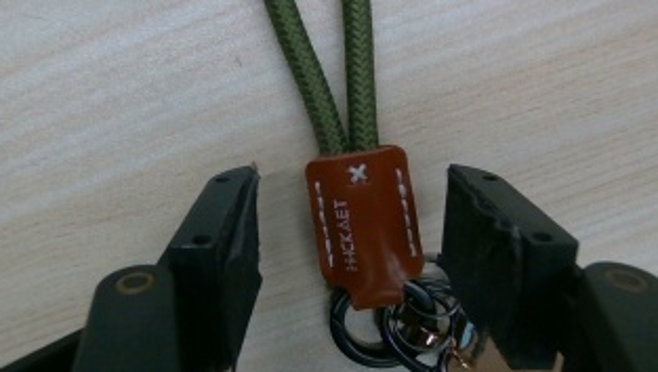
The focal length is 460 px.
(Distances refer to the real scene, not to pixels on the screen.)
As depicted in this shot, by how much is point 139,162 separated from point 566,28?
11.8 centimetres

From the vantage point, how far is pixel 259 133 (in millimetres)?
117

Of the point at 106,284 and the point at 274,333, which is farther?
the point at 274,333

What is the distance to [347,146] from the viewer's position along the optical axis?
11.7cm

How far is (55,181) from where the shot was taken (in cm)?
11.3

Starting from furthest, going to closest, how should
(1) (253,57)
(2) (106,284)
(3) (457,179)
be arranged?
(1) (253,57) → (3) (457,179) → (2) (106,284)

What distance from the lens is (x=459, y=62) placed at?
0.394 ft

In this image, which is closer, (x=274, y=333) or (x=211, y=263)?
(x=211, y=263)

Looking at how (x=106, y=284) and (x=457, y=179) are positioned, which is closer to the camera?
(x=106, y=284)

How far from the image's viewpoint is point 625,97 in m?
0.126

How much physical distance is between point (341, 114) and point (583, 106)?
0.218 ft

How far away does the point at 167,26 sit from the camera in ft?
0.366

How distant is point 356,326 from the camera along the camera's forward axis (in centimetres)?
12.5

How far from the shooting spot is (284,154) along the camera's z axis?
11.8 cm

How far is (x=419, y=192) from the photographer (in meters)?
0.123

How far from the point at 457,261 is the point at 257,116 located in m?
0.060

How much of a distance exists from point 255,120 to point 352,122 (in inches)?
0.98

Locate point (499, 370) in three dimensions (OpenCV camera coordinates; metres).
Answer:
(0.046, 0.050, 0.127)

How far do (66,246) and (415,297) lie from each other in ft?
0.298

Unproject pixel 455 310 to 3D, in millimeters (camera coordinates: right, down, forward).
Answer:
(33, 33, 123)

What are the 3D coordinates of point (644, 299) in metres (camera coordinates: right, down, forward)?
(0.042, 0.015, 0.062)

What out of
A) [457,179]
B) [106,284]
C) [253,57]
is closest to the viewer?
[106,284]

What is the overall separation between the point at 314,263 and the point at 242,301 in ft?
0.145
